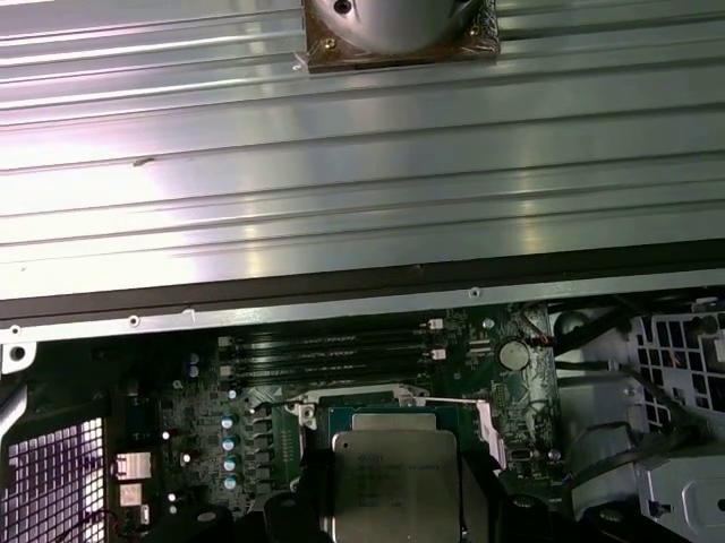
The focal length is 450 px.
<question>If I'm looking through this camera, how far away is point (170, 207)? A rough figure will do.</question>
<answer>The depth is 37 centimeters.</answer>
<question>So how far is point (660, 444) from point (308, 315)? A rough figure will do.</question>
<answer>Looks like 21 centimeters.</answer>
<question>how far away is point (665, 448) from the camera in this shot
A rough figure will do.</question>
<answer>Around 24 centimeters.</answer>
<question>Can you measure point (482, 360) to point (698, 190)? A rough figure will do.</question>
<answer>Roughly 23 centimeters.</answer>
